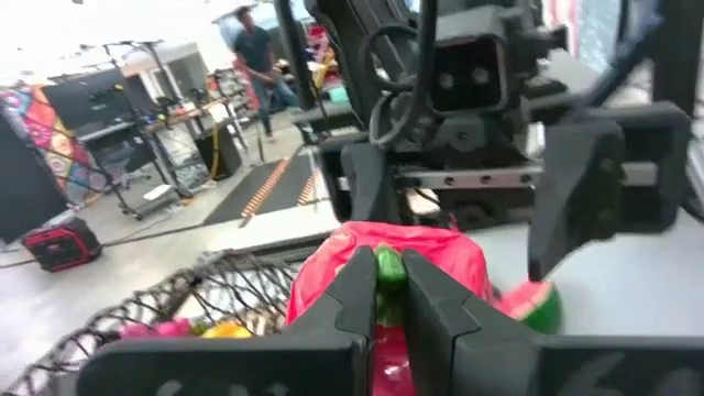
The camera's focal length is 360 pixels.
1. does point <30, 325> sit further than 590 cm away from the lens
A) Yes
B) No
B
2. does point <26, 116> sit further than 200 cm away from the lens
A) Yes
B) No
A
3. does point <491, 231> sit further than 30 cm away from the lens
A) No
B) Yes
B
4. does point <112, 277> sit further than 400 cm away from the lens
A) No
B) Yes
A
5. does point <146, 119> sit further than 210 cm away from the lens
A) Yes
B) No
A
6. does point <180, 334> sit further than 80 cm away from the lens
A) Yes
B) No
B
